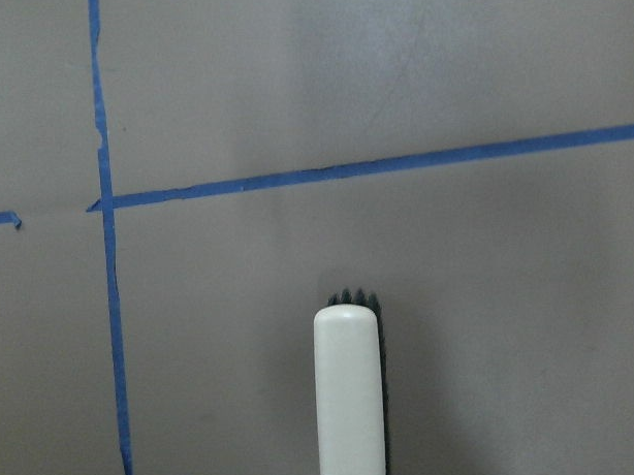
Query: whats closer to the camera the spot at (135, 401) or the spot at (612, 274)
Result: The spot at (612, 274)
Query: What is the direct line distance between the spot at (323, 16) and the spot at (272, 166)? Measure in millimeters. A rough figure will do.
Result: 116 mm
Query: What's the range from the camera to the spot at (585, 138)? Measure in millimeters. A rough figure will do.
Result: 311 mm
